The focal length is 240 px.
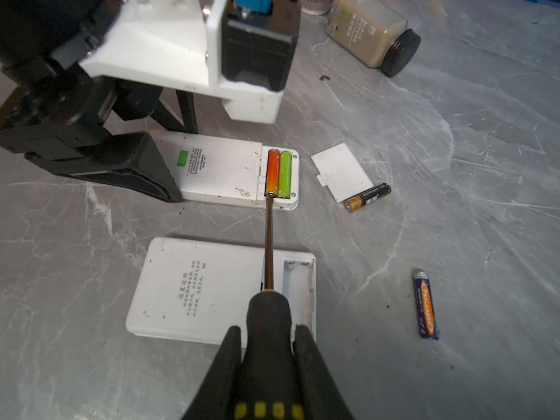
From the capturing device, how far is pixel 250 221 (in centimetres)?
19.6

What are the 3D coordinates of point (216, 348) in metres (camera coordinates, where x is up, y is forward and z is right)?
(-0.087, 0.159, -0.043)

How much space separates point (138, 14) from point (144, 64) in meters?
0.028

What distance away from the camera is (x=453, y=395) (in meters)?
0.163

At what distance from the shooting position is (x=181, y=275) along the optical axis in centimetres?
15.8

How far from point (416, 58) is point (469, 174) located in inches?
6.59

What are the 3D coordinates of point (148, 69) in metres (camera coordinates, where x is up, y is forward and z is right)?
(0.057, 0.097, -0.057)

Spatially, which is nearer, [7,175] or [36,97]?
[36,97]

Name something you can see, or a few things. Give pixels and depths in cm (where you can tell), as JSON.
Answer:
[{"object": "black-and-orange battery", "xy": [367, 197], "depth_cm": 20.6}, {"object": "jar", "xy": [371, 34], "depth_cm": 26.5}, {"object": "screwdriver", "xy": [268, 236]}, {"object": "white battery cover", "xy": [342, 170], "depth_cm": 22.0}]

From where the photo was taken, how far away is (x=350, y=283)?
0.185 m

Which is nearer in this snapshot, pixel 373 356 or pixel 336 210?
pixel 373 356

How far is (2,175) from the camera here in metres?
0.189

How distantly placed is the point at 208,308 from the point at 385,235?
0.493 ft

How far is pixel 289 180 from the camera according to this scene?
0.199 m

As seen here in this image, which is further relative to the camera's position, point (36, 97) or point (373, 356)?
point (373, 356)

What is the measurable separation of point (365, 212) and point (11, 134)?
0.229m

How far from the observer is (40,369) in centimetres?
14.2

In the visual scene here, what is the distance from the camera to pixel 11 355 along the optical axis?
0.143m
